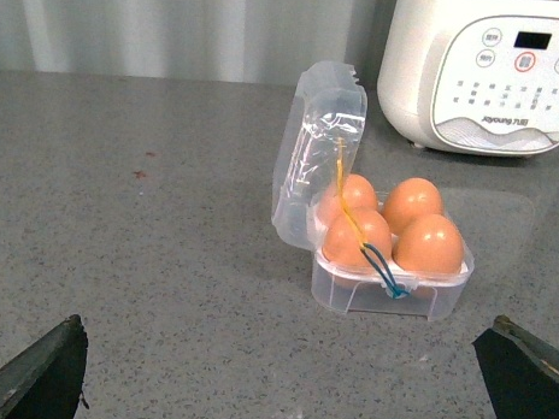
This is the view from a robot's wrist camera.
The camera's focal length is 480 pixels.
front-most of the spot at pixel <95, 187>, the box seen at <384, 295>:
box seen at <384, 295>
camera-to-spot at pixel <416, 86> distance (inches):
20.6
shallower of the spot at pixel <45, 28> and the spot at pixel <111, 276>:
spot at pixel <111, 276>
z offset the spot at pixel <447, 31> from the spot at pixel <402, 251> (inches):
7.0
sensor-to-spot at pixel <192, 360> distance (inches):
10.3
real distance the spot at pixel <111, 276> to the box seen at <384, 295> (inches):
7.1
